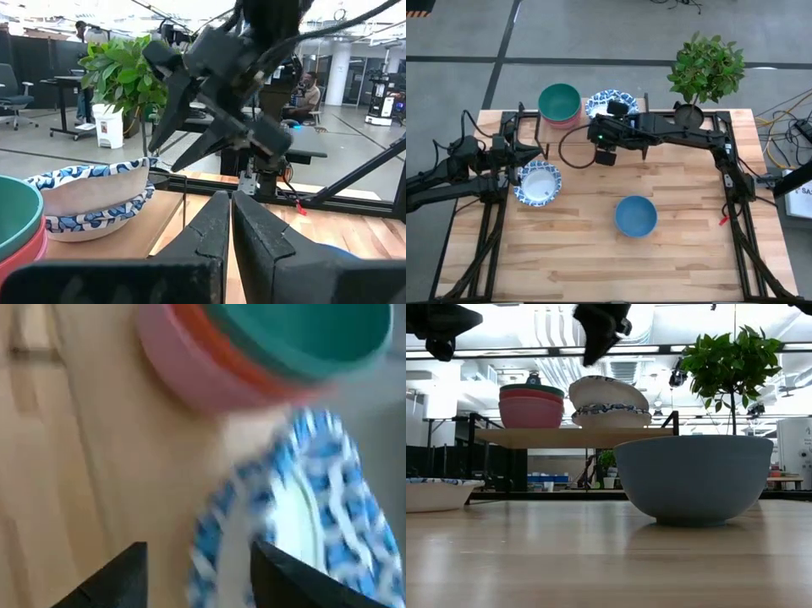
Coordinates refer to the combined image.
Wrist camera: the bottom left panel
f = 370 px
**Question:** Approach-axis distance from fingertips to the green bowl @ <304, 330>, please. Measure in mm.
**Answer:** 176 mm.

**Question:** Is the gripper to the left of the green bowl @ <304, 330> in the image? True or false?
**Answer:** True.

